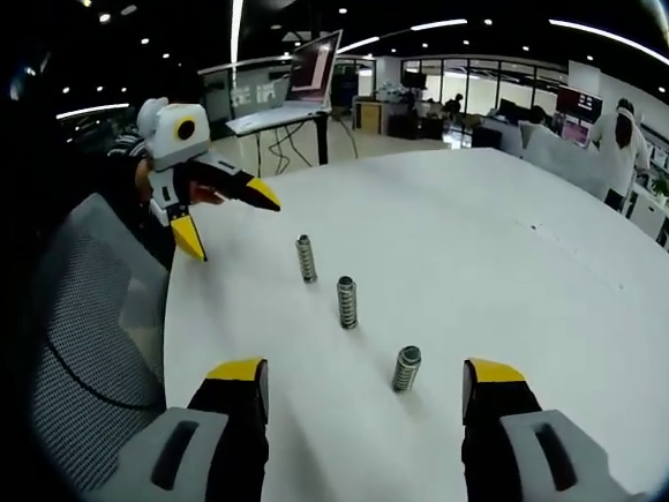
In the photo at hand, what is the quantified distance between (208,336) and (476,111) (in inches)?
219.66

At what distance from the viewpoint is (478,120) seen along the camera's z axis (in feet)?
11.416

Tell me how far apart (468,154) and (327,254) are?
77.9 cm

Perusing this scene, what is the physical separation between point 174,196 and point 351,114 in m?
5.226

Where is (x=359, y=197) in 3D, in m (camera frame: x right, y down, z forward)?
(0.047, -0.103, 0.466)

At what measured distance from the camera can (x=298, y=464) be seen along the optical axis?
123mm

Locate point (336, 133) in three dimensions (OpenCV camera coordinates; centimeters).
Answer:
(-0.1, -232.0, 443.7)

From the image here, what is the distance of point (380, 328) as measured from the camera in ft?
0.724

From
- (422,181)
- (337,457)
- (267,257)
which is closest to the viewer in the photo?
(337,457)

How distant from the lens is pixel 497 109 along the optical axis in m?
3.279

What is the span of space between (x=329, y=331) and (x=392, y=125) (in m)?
4.803

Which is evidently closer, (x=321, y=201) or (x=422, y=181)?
(x=321, y=201)

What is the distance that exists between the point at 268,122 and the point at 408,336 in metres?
0.578

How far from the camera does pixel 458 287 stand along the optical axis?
0.252 metres

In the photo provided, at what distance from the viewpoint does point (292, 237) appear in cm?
36.4

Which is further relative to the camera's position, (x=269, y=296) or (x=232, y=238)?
(x=232, y=238)

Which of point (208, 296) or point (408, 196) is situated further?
point (408, 196)

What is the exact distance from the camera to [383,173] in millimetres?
581

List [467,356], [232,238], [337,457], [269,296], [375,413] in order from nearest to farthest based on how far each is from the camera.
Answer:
[337,457] < [375,413] < [467,356] < [269,296] < [232,238]

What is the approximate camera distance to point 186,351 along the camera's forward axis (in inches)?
8.16

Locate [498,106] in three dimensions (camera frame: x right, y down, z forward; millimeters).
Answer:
(3079, -2849, 3311)

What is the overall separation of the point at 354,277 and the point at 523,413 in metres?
0.239

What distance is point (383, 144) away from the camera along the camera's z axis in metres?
3.579
